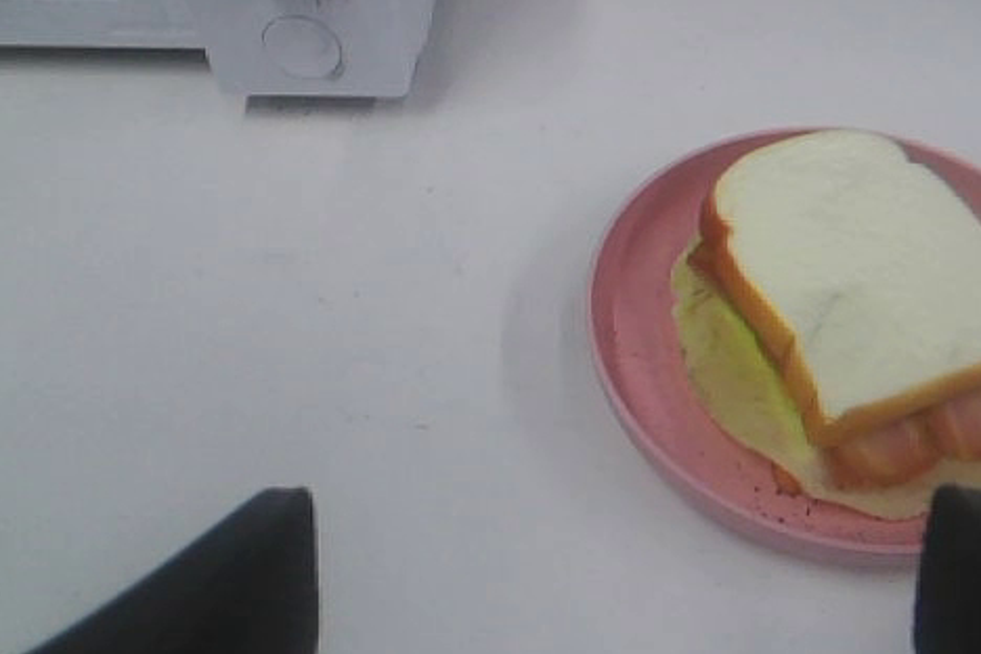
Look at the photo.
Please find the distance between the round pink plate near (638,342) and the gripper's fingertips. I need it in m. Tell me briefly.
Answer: That's about 0.316 metres.
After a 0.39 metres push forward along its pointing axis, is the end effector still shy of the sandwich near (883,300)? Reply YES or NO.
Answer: NO
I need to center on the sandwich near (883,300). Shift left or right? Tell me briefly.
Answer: That's right.
